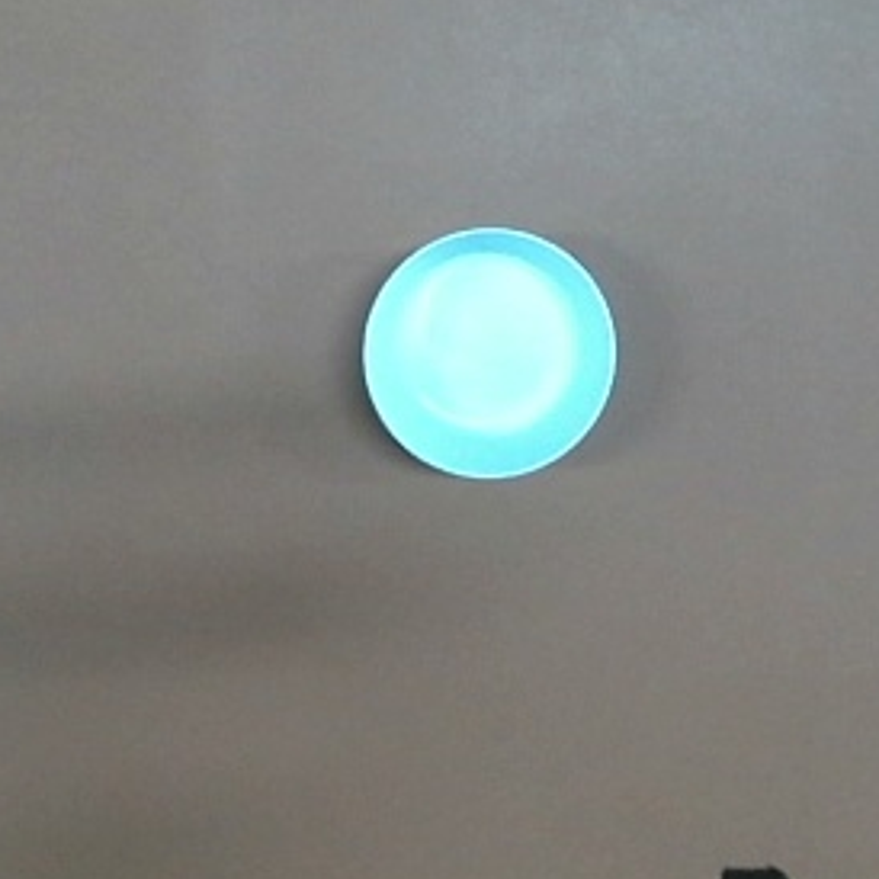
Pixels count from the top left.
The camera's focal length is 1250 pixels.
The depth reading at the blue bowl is 24.4 inches.
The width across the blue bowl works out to 4.9 inches.
